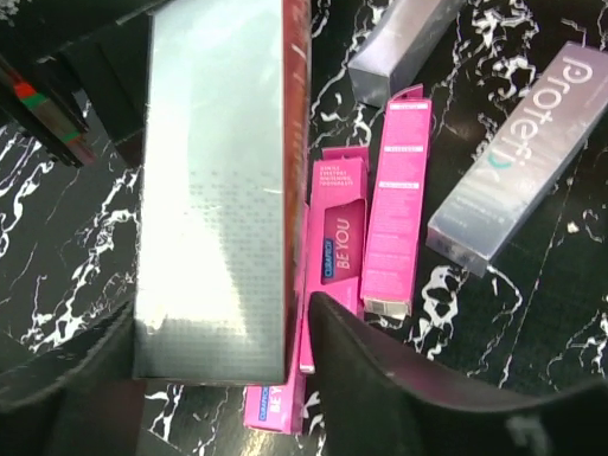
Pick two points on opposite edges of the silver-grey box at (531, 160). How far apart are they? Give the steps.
Real span ≈ 4.7 cm
Endpoints: (497, 133), (555, 178)
Span in pixels = √((555 - 497)² + (178 - 133)²) = 73 px
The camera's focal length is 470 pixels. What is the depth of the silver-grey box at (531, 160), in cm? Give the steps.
Depth = focal length × real span / span in pixels = 470 × 4.7 / 73 = 30.3 cm
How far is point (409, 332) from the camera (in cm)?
32.2
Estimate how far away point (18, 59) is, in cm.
12.9
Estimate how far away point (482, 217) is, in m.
0.30
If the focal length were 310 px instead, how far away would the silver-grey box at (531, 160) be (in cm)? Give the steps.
Depth = focal length × real span / span in pixels = 310 × 4.7 / 73 = 20.0 cm
